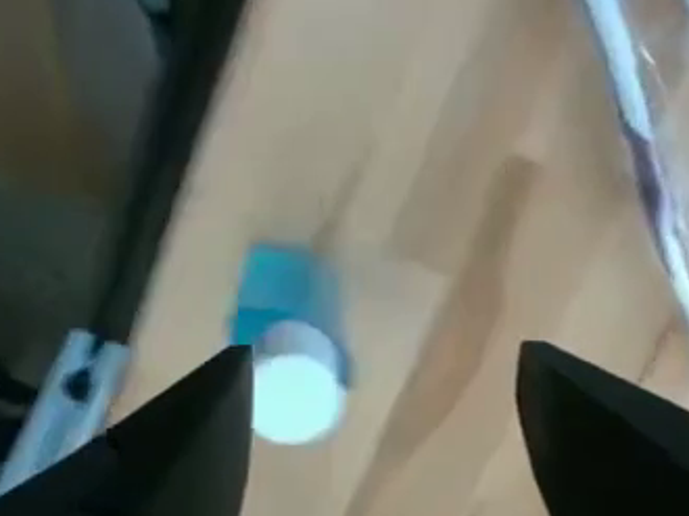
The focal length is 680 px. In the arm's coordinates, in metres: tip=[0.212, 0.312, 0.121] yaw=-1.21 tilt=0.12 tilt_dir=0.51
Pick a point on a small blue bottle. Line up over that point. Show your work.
Small blue bottle: at (287, 347)
Spot straight below the gripper: (372, 230)
Error right in the image ≈ -0.022 m
Error up in the image ≈ -0.010 m
Image right, in the arm's axes = (cos(yaw), sin(yaw)) = (cos(-1.21), sin(-1.21)) = (0.353, -0.936)
Image up, in the arm's axes = (-sin(yaw), cos(yaw)) = (0.936, 0.353)
Move = error right × image right + error up × image up = -0.022 × (0.353, -0.936) + (-0.010) × (0.936, 0.353) = (-0.017, 0.017) m
Goal = tip + move = (0.212, 0.312) + (-0.017, 0.017) = (0.195, 0.329) m
Distance to move = √((-0.017)² + 0.017²) = 0.024 m
Lined up before the move (within 0.02 m)? 0.024 ≥ 0.02, so no
